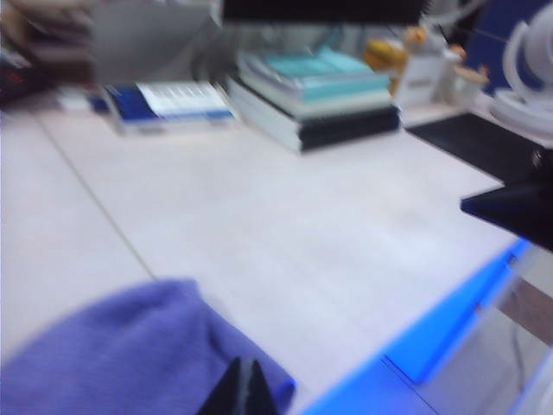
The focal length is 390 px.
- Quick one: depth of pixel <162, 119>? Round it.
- 62 cm
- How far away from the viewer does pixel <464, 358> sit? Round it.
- 117 cm
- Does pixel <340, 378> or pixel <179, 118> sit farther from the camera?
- pixel <179, 118>
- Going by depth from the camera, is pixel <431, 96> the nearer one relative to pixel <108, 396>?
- nope
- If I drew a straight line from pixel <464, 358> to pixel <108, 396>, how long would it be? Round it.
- 118 cm
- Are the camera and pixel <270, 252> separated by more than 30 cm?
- yep
